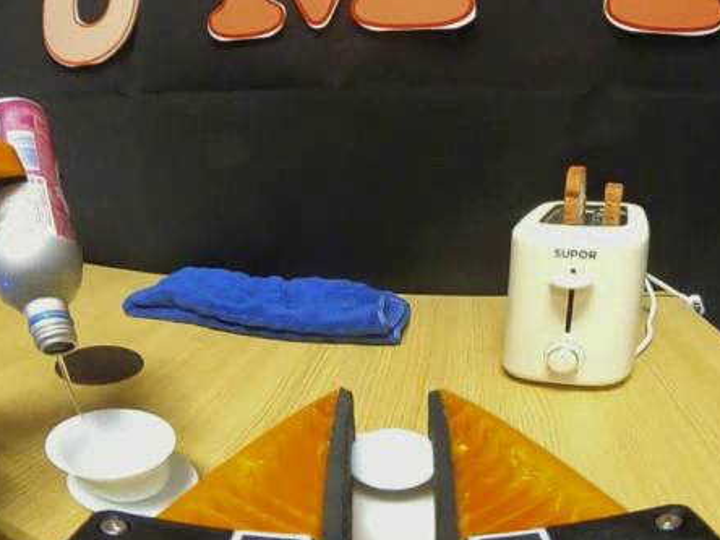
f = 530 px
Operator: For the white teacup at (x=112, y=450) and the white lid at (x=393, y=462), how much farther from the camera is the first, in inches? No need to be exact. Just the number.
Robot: 6
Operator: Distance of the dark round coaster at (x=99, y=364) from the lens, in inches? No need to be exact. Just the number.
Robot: 22
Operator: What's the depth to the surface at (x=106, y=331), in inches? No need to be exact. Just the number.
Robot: 25
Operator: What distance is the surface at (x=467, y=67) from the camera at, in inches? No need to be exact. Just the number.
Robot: 23
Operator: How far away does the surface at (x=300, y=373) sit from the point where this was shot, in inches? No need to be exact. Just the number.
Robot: 22
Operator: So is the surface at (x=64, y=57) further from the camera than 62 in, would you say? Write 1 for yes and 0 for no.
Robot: 0
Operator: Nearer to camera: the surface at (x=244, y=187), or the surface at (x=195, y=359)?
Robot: surface at (x=195, y=359)
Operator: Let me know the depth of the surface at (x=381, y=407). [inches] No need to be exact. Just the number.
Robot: 19
